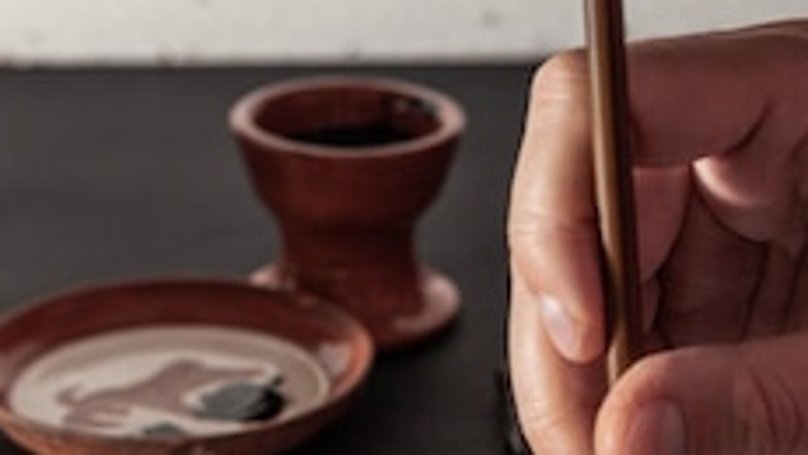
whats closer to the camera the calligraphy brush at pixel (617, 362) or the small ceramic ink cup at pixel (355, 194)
The calligraphy brush.
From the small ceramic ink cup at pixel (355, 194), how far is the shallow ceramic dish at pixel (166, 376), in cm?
6.5 centimetres.
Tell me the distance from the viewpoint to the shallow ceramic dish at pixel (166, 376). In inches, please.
37.9 inches.
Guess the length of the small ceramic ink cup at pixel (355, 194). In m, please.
0.071 metres.
